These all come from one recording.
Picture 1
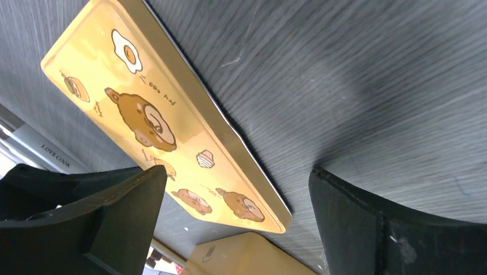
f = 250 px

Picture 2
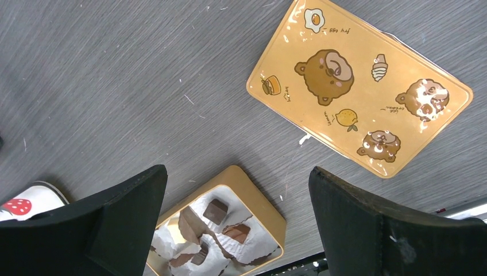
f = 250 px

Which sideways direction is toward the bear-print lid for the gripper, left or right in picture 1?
left
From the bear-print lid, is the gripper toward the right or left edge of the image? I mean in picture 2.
left
